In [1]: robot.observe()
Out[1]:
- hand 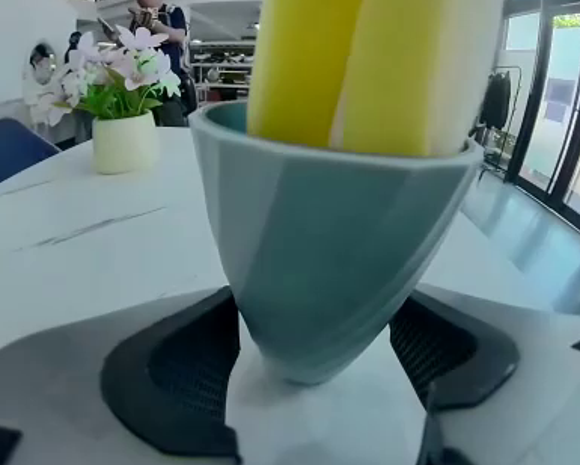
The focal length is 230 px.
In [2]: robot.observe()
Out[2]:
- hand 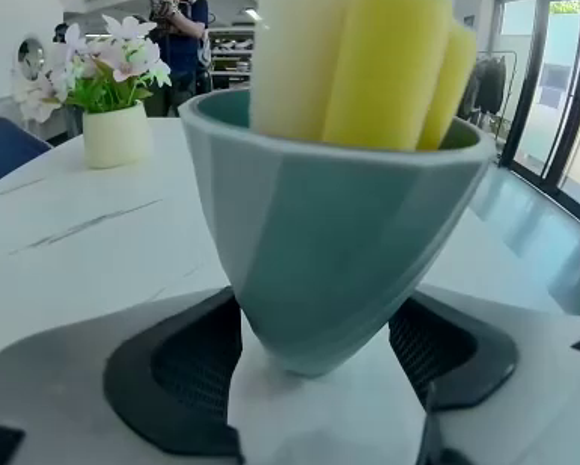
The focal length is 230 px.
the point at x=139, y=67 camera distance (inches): 8.1
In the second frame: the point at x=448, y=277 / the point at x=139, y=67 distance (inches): 15.3
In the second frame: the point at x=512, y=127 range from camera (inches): 76.2
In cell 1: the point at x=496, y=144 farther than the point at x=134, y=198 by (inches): 81.8
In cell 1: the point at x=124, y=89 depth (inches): 8.8
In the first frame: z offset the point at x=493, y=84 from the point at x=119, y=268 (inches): 68.0
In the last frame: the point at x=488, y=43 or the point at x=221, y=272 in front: point at x=221, y=272
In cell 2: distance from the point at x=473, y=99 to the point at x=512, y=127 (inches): 26.3
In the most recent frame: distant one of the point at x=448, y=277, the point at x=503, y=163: point at x=503, y=163
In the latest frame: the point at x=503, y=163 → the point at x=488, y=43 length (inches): 73.1
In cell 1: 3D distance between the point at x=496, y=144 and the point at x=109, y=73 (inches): 154.1
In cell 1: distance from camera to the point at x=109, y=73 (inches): 7.7
